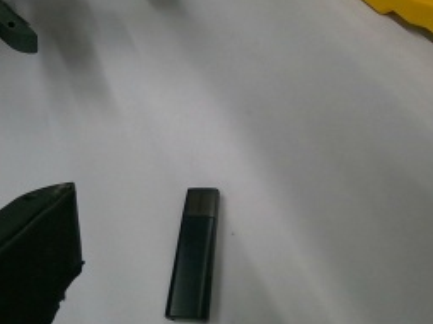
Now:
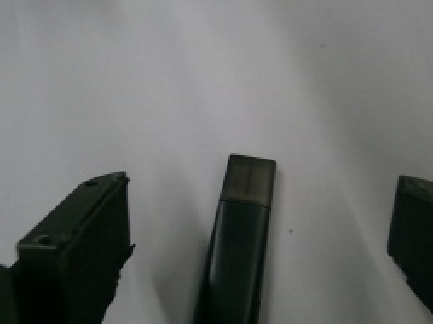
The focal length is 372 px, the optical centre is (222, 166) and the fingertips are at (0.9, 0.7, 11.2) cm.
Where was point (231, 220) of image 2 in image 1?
[190, 228]
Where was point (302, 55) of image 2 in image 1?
[234, 119]
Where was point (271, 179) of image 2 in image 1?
[216, 200]
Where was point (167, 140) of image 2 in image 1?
[147, 186]
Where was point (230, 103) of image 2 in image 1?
[188, 156]
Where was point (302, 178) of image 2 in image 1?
[238, 198]
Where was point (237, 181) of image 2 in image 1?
[193, 204]
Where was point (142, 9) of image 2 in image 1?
[126, 99]
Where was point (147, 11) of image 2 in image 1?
[130, 100]
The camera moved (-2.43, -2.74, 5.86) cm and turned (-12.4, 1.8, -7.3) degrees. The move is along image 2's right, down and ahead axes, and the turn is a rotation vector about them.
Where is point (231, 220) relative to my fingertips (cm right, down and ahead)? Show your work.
In image 1: (190, 228)
Lens distortion: small
Without the rotation = (190, 228) rotated by (12.4, -1.8, 7.3) degrees = (176, 142)
Shift in y = 142 - 220 = -78 px
Pixels from centre = 142 - 166 = -24 px
Depth = (focal length · move down - pixels from centre · move ahead) / shift = (372 · (-2.74) - (-24) · 5.86) / (-78) = (-1019.28 - (-140.64)) / (-78) = -878.64 / (-78) = 11.3 cm
Right of the camera = (x - centre x) · depth / focal length = (231 - 222) · 11.3 / 372 = 0.3 cm
Down from the camera = (y - centre y) · depth / focal length = (220 - 166) · 11.3 / 372 = 1.6 cm
Offset = (right, down, depth) - fingertips = (0.3, 1.6, 11.3) - (0.9, 0.7, 11.2) = (-0.6, 0.9, 0.1) cm
Between the fingers? yes
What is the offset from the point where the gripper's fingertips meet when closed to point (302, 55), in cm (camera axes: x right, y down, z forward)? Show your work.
In image 1: (234, 119)
Lens distortion: small
Without the rotation = (234, 119) rotated by (12.4, -1.8, 7.3) degrees = (234, 35)
Shift in x = 234 - 302 = -68 px
Pixels from centre = 234 - 222 = 12 px
Depth = (focal length · move right - pixels from centre · move ahead) / shift = (372 · (-2.43) - 12 · 5.86) / (-68) = (-903.96 - 70.32) / (-68) = -974.28 / (-68) = 14.3 cm
Right of the camera = (x - centre x) · depth / focal length = (302 - 222) · 14.3 / 372 = 3.1 cm
Down from the camera = (y - centre y) · depth / focal length = (55 - 166) · 14.3 / 372 = -4.3 cm
Offset = (right, down, depth) - fingertips = (3.1, -4.3, 14.3) - (0.9, 0.7, 11.2) = (2.2, -5.0, 3.1) cm
Between the fingers? no
